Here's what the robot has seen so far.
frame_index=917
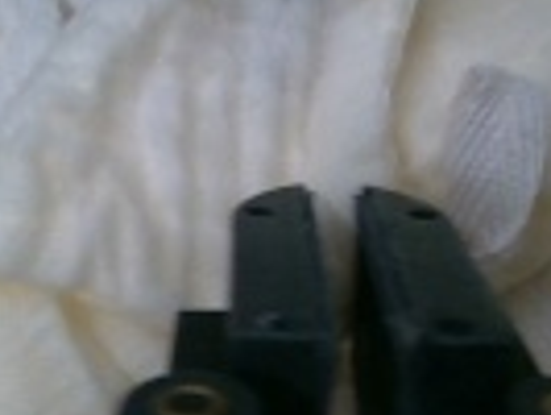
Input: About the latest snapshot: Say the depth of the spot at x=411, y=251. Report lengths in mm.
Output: about 86mm
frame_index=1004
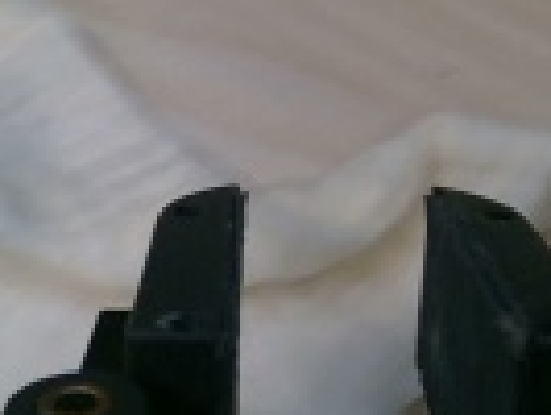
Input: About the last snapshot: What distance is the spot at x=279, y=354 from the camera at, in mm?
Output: about 171mm
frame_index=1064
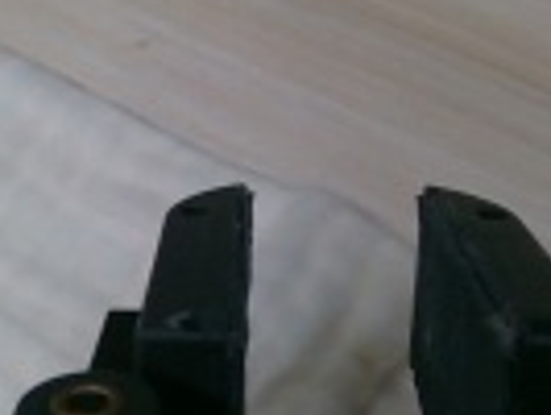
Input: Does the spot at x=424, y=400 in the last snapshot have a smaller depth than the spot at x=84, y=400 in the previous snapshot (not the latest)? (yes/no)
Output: no
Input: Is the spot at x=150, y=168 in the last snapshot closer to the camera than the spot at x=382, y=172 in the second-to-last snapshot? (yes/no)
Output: yes
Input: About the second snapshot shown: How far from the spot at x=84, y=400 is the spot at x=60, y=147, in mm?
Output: about 133mm
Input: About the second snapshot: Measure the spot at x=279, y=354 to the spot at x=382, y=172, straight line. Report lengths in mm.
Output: about 44mm
